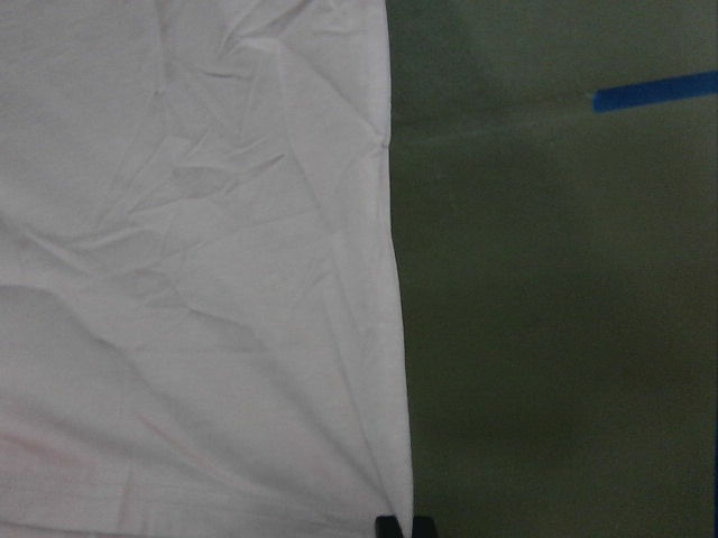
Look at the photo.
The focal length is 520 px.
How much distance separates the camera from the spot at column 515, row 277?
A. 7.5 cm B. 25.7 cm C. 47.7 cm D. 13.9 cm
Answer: B
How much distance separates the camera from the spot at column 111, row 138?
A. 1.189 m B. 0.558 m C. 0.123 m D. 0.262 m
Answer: D
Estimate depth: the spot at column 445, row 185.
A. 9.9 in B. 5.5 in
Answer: A
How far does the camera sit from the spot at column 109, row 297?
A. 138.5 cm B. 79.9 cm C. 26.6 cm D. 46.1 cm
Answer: C
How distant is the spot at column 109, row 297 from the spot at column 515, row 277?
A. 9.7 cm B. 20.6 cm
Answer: B
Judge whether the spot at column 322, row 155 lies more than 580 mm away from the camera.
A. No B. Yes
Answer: A
